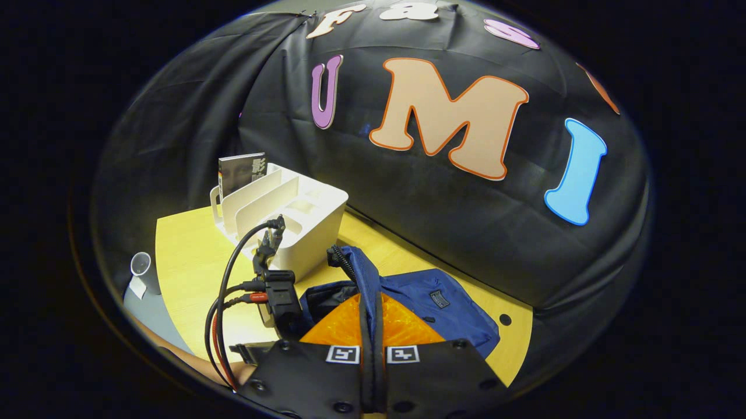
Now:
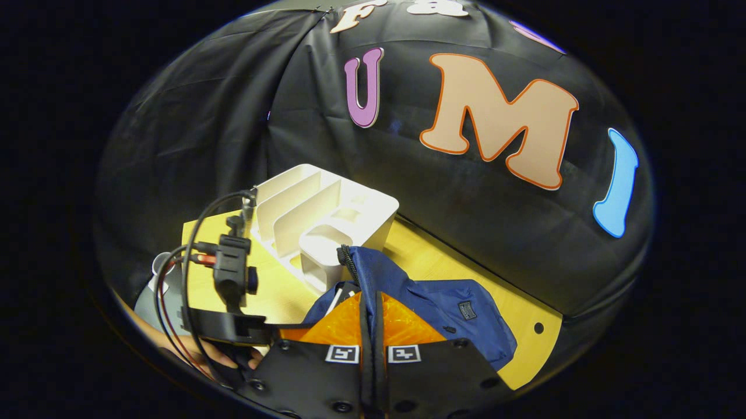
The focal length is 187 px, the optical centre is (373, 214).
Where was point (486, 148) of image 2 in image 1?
[429, 143]
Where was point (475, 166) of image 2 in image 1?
[420, 160]
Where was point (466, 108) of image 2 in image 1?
[411, 108]
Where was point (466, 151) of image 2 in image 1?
[411, 147]
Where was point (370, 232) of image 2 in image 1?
[318, 220]
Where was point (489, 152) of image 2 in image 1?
[432, 147]
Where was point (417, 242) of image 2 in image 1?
[370, 234]
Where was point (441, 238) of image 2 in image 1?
[394, 230]
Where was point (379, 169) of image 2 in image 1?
[334, 167]
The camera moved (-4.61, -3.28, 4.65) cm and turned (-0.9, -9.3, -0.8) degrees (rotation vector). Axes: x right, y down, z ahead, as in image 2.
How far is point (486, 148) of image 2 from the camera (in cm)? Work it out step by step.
Same point in image 1: (429, 143)
Lens distortion: too large to triangulate
Depth by eye ~ 34.6 cm
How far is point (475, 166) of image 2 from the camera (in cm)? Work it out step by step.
Same point in image 1: (420, 160)
Lens distortion: too large to triangulate
Depth by eye ~ 39.2 cm
